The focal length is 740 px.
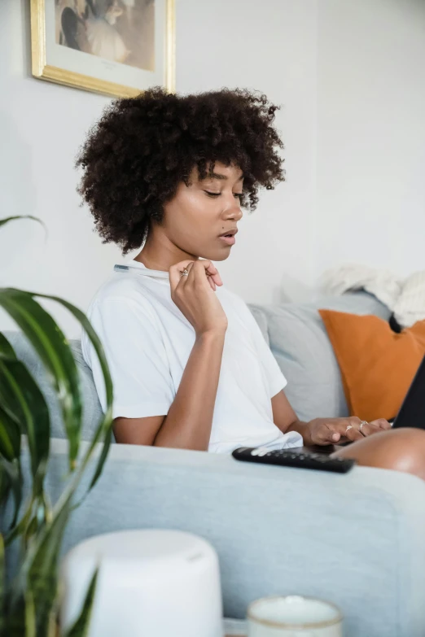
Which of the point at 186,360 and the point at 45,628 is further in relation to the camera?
the point at 186,360

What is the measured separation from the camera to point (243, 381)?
146 centimetres

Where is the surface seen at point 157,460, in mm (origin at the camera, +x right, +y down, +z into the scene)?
(-71, 185, 955)

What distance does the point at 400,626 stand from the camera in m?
0.81

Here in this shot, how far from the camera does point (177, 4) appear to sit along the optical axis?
7.52ft

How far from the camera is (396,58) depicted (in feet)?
9.84

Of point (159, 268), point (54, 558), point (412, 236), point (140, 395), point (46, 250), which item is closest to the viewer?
point (54, 558)

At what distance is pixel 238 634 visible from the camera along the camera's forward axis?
2.83ft

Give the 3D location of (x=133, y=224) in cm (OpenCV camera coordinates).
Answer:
(-17, -21, 162)

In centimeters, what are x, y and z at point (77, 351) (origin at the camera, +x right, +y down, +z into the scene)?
(-25, 6, 136)

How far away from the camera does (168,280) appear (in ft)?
4.94

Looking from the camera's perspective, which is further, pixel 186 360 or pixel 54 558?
pixel 186 360

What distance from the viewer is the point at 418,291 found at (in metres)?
2.45

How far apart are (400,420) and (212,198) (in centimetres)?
63

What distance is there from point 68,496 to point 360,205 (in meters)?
2.57

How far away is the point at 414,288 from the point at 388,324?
20 centimetres

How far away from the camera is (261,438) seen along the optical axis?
1.39 metres

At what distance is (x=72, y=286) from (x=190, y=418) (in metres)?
0.82

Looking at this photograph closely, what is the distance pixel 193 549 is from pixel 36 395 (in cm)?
24

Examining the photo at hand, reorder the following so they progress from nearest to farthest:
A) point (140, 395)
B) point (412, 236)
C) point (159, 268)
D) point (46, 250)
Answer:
point (140, 395)
point (159, 268)
point (46, 250)
point (412, 236)

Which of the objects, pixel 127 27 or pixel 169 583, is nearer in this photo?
pixel 169 583

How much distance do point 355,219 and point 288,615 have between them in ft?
8.08

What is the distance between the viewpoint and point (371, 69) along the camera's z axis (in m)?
3.03
